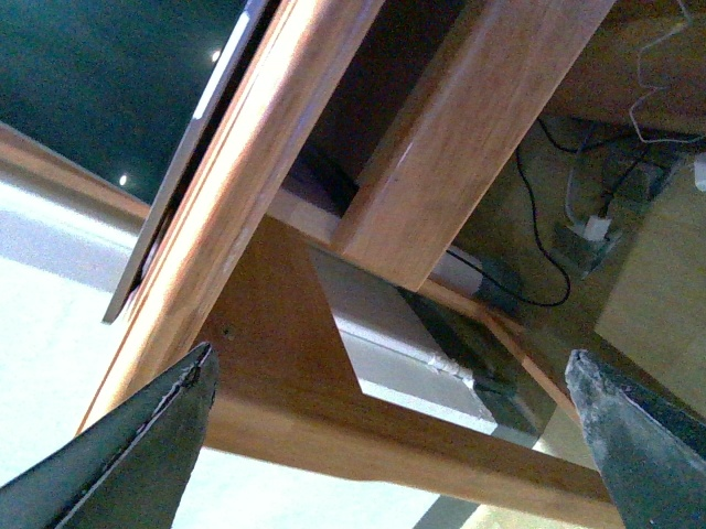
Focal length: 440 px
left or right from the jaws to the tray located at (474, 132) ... Right.
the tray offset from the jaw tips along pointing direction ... 103mm.
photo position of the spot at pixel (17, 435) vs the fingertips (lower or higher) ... Lower.
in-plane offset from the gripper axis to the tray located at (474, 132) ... Right 40mm, then up 29mm.
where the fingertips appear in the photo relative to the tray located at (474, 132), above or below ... Below.
